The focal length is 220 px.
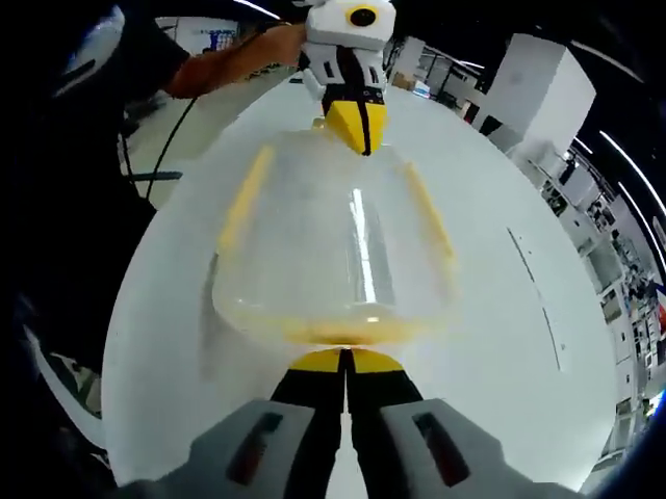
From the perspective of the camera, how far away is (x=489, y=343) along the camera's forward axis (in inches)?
7.53

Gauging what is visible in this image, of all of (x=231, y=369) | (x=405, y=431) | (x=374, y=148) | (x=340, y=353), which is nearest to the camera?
(x=405, y=431)

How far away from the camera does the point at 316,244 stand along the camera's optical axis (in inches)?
8.59

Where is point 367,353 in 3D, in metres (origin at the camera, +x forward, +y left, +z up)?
(0.104, -0.012, -0.052)

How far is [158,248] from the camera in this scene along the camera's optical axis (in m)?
0.167

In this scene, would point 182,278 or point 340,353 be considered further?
point 182,278

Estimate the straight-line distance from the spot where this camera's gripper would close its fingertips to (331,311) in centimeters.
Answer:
5.7

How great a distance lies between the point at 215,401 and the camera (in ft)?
0.365

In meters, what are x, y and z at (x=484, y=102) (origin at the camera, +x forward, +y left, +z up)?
(2.239, -2.139, 2.319)

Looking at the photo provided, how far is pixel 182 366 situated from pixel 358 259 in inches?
7.47

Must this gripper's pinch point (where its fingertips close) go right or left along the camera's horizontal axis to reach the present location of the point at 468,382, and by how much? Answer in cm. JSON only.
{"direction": "right", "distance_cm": 10.9}

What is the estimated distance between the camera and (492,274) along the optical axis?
25.7 cm

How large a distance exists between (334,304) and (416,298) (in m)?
0.083

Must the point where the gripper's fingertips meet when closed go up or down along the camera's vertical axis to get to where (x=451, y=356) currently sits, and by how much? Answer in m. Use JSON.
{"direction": "down", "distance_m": 0.043}

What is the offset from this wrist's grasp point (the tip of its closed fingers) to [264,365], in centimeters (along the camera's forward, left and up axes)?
(1.2, 7.0, -2.7)

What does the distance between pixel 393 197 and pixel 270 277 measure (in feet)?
0.675

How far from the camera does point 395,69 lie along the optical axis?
4697mm

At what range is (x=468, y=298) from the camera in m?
0.222

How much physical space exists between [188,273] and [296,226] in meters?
0.121

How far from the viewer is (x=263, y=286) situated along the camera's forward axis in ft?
0.583

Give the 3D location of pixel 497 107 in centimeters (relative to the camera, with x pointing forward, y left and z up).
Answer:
(198.6, -214.9, 205.2)

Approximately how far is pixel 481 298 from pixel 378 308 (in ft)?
0.462

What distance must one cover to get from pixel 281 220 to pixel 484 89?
3.880 metres

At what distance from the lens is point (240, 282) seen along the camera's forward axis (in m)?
0.174

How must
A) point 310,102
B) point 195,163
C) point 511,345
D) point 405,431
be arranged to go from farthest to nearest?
point 310,102, point 195,163, point 511,345, point 405,431

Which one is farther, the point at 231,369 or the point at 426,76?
the point at 426,76
